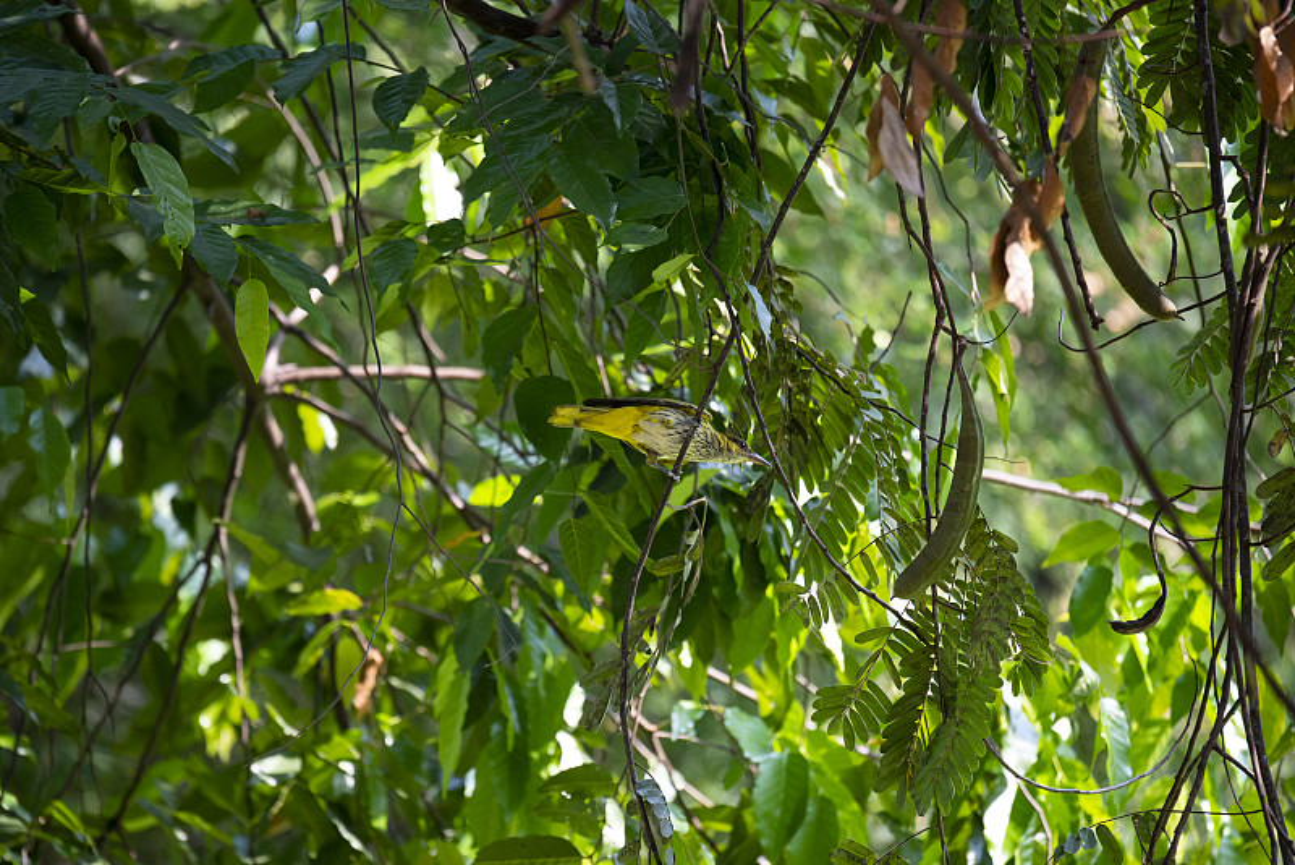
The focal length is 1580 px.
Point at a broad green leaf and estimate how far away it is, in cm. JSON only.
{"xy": [174, 119], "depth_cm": 160.3}
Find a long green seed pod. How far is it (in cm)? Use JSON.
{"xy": [1106, 217], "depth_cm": 139.8}
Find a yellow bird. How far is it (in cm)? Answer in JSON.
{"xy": [656, 430], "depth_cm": 151.7}
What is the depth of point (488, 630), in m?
2.090
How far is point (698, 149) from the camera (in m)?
1.672
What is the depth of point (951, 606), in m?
1.541
